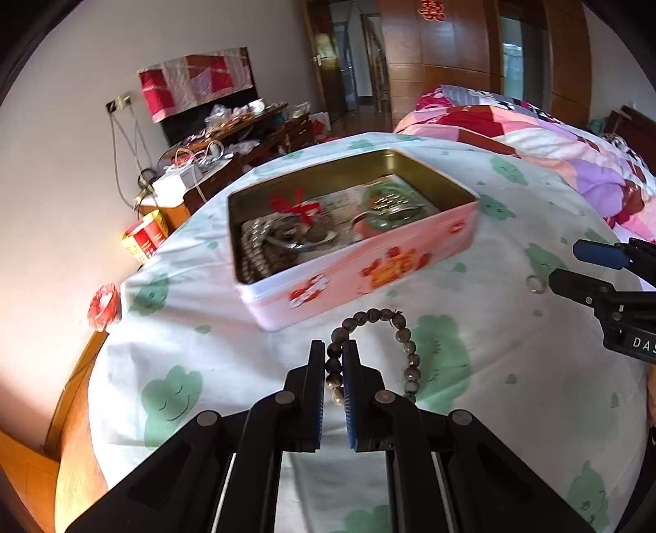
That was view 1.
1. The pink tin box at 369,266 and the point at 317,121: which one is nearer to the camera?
the pink tin box at 369,266
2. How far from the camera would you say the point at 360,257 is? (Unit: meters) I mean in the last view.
0.158 meters
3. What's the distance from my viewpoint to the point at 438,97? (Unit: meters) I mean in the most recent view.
0.989 meters
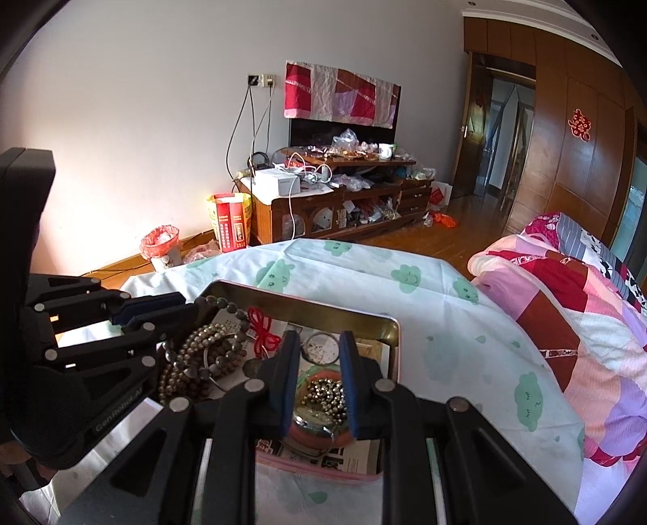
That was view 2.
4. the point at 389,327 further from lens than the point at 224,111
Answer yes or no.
no
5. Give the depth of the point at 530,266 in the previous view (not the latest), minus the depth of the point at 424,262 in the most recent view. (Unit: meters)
-0.197 meters
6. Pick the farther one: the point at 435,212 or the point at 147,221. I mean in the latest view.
the point at 435,212
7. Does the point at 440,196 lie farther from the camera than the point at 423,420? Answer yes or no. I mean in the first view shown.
yes
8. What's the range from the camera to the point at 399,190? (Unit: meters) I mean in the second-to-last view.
0.234 meters
